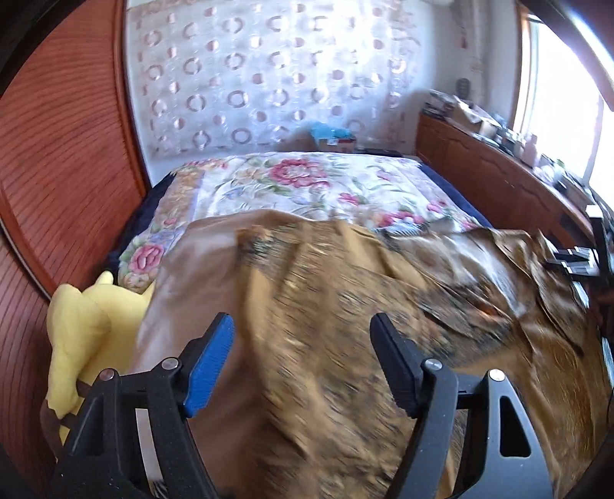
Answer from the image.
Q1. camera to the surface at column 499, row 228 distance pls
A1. 108.6 centimeters

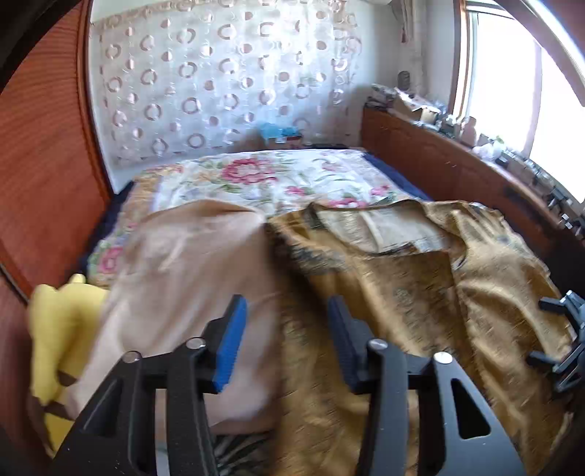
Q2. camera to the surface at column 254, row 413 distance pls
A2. 11.1 centimeters

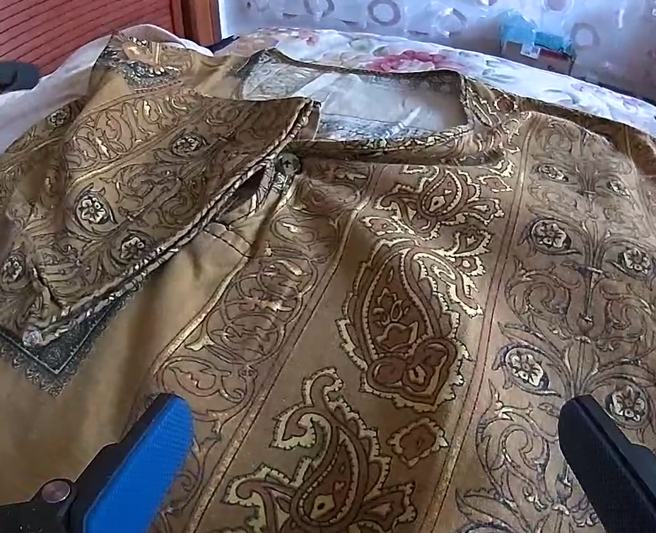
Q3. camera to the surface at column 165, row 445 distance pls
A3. 9.3 centimeters

